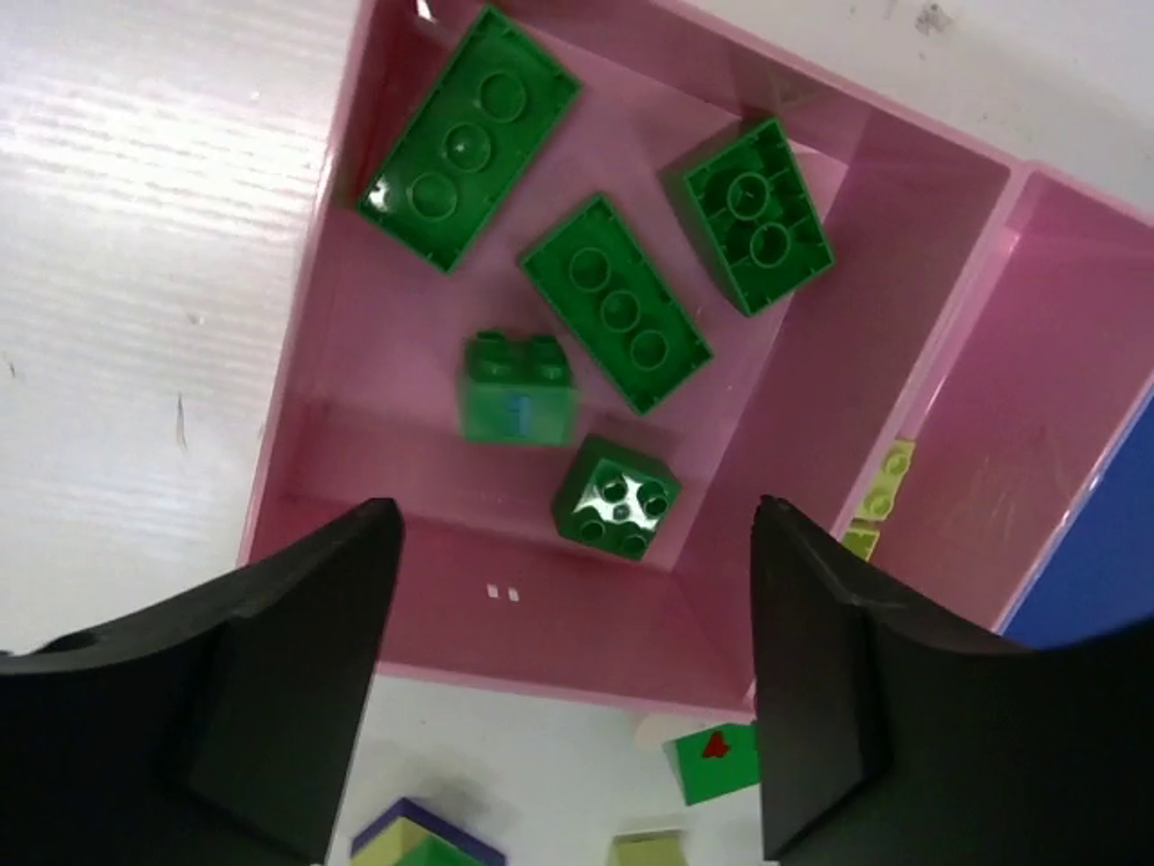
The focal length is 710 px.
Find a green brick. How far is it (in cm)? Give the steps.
Position in the image: (502, 94)
Opposite edges: (399, 238), (536, 44)
Size in pixels = √((536 − 399)² + (238 − 44)²) = 237 px
True size ≈ 6.3 cm
Depth = focal length × true size / size in pixels = 710 × 6.3 / 237 = 18.9 cm
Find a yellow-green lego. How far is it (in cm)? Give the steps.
Position in the image: (884, 500)
Opposite edges: (869, 520), (911, 442)
Size in pixels = √((911 − 869)² + (520 − 442)²) = 89 px
True size ≈ 3.1 cm
Depth = focal length × true size / size in pixels = 710 × 3.1 / 89 = 24.7 cm
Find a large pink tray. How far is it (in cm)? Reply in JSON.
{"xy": [979, 323], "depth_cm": 25.8}
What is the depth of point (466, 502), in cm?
24.7
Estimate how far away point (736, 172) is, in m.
0.200
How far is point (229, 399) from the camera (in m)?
0.220
